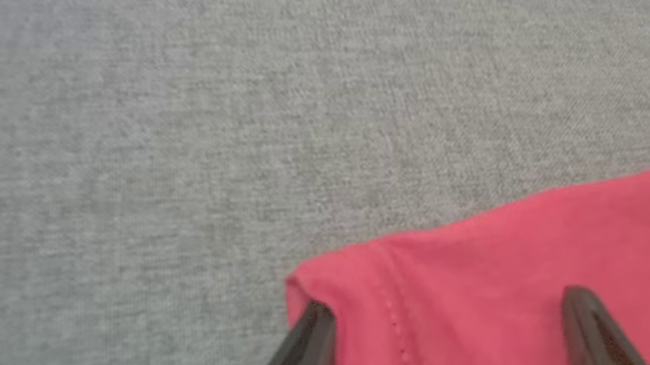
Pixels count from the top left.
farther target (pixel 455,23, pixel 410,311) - pixel 455,23
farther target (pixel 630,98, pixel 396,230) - pixel 630,98
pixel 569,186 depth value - 118mm
